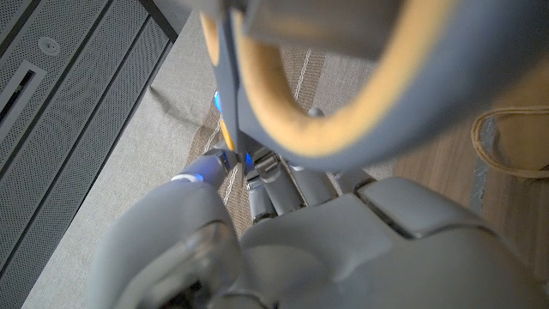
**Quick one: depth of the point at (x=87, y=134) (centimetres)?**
Around 115.8 centimetres.

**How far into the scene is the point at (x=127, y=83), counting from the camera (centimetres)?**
Roughly 127.1 centimetres.

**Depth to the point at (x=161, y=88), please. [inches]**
Roughly 27.0 inches.

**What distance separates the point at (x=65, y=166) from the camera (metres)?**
It's roughly 1.117 metres from the lens.

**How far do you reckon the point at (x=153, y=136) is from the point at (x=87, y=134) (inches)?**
Best guess: 35.6 inches.

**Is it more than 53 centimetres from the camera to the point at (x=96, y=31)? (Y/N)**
Y

